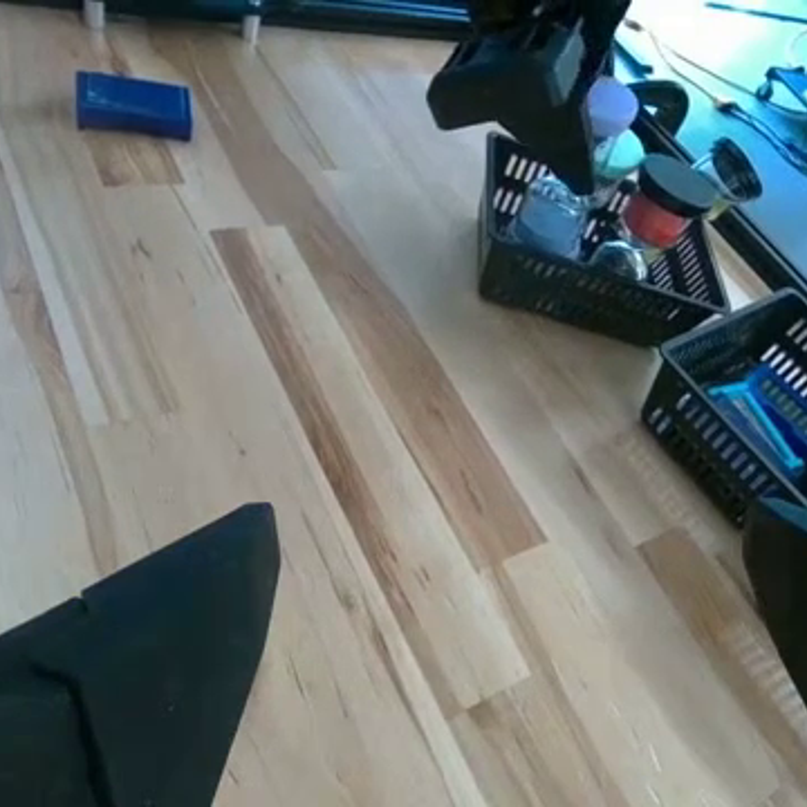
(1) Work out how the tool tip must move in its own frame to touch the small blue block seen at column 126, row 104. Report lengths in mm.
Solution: The TCP reaches the small blue block seen at column 126, row 104 after a tool-frame translation of 203 millimeters left, 70 millimeters up and 350 millimeters forward.
